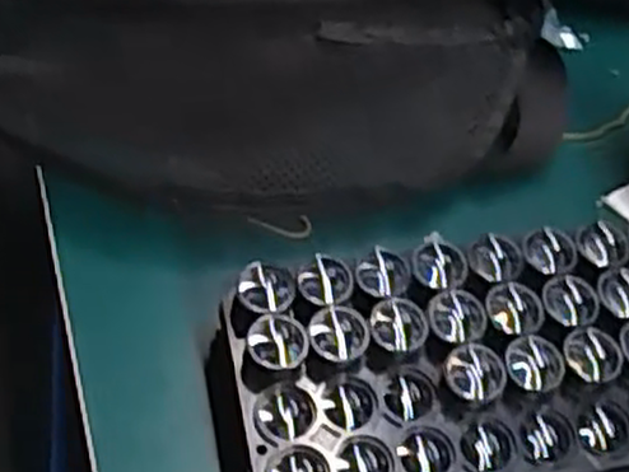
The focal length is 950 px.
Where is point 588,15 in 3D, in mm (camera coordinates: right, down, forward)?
(155, -125, 538)

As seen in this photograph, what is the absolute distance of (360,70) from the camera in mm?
453

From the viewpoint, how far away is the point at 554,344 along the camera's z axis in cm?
36.5

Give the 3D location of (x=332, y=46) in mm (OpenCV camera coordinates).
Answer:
(9, -92, 457)

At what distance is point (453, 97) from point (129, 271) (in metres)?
0.17

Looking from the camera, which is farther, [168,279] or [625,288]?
[168,279]

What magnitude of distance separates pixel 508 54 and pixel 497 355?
171mm

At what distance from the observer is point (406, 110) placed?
44.6cm

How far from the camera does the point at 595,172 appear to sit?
0.48 m

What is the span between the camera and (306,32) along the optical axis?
45.7 centimetres

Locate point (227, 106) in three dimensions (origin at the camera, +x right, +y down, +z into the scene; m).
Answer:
(-0.042, -0.062, 0.448)

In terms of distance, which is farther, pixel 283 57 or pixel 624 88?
pixel 624 88

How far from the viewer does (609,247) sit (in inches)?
15.48

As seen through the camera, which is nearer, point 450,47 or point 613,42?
point 450,47

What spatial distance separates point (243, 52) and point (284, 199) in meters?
0.08

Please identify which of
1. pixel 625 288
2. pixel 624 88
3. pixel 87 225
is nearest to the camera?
pixel 625 288

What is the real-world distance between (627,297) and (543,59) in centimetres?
14.7

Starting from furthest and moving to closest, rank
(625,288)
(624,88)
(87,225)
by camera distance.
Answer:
(624,88) → (87,225) → (625,288)

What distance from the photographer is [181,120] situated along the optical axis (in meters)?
0.45

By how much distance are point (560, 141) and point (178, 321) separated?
0.684 ft

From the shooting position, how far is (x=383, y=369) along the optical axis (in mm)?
365

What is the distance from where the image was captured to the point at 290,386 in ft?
1.18
